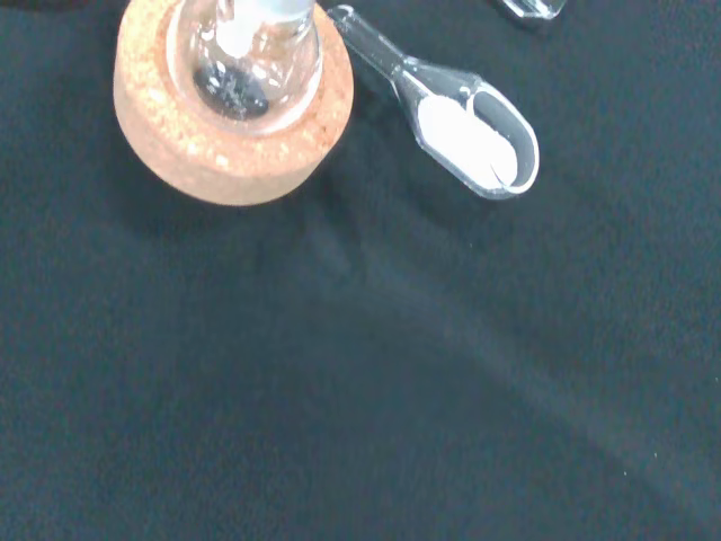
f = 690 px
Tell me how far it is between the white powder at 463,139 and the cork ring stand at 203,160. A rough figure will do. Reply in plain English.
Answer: It comes to 113 mm.
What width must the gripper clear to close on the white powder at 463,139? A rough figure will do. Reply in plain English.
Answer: My estimate is 22 mm.
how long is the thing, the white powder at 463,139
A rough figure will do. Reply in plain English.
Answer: Best guess, 50 mm.
